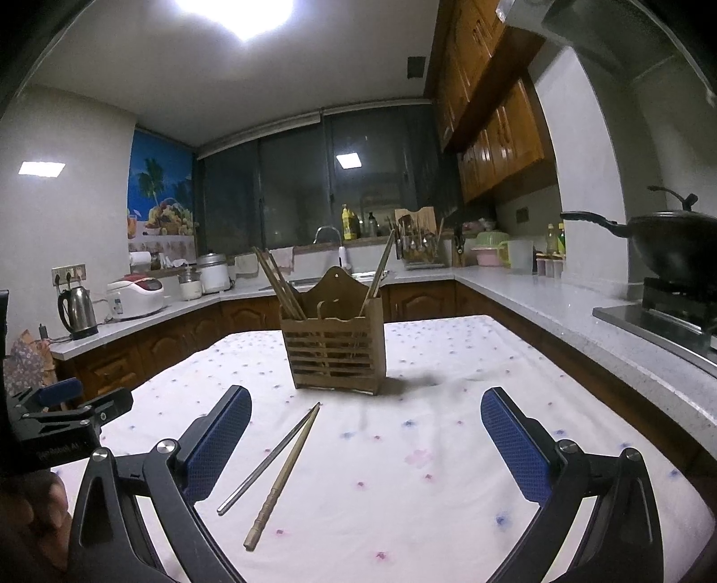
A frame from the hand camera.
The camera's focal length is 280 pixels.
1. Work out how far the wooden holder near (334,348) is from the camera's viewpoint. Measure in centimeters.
37.4 centimeters.
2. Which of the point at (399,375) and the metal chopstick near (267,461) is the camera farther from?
The point at (399,375).
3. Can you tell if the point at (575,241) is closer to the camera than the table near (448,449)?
Nope.
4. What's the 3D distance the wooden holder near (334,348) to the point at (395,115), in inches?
95.4 inches.
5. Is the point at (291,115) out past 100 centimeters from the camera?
Yep.
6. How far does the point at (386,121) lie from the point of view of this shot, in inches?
80.3 inches.
